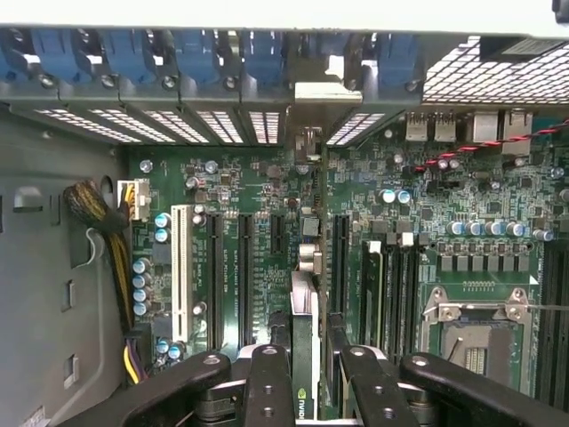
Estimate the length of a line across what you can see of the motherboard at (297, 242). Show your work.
Physical size ~ 27.6 cm
Opposite edges: (133, 231), (545, 259)
Size in pixels = sqrt((545 - 133)**2 + (259 - 231)**2) = 413 px
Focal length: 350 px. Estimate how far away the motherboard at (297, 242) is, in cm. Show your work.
Depth = focal length * physical size / size in pixels = 350 * 27.6 / 413 = 23.4 cm
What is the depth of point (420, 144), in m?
0.225
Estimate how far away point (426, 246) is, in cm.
23.2
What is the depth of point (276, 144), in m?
0.216
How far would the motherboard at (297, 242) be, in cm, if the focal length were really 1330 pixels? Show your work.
Depth = focal length * physical size / size in pixels = 1330 * 27.6 / 413 = 88.9 cm
